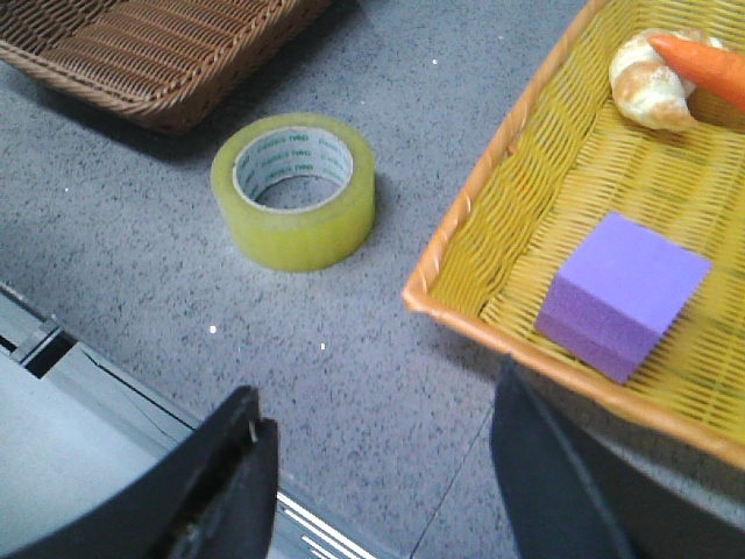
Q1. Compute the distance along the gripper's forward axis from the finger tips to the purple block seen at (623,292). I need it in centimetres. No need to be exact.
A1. About 18 centimetres

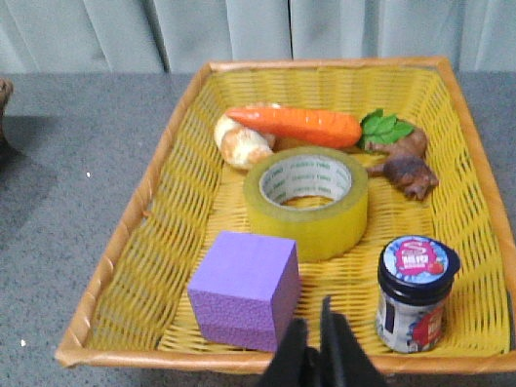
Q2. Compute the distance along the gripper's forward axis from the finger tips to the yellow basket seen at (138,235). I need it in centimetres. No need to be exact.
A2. About 26 centimetres

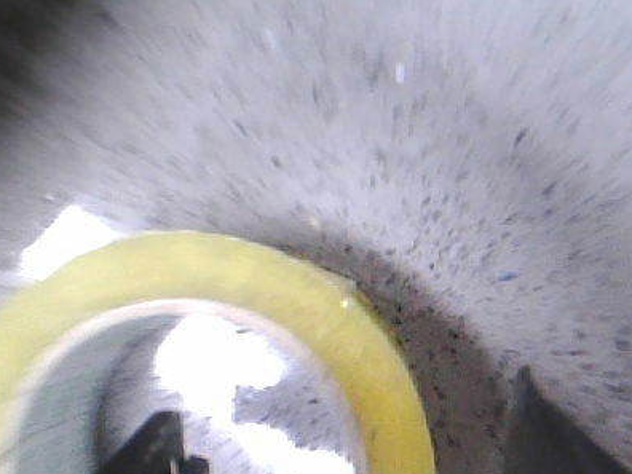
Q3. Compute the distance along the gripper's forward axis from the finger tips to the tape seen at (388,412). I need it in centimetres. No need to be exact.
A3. About 5 centimetres

